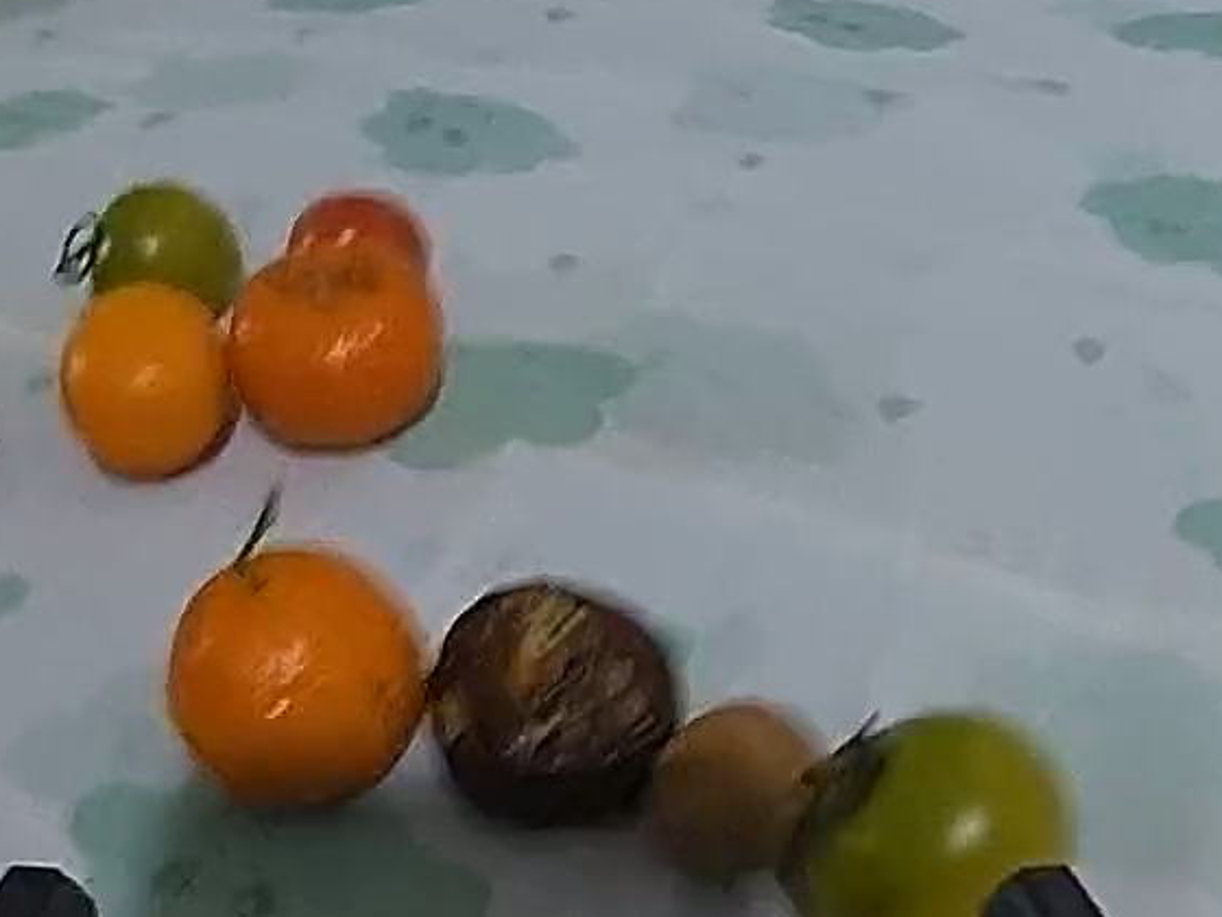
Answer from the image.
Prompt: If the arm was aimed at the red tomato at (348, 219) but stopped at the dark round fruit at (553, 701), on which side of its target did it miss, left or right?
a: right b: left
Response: a

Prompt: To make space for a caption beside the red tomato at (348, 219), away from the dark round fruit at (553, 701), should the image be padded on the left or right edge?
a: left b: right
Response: a

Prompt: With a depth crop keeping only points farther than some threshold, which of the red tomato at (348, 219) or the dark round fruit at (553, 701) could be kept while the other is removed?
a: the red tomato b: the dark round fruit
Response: a

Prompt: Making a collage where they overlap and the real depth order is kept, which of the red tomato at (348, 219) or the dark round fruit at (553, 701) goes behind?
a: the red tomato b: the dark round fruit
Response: a

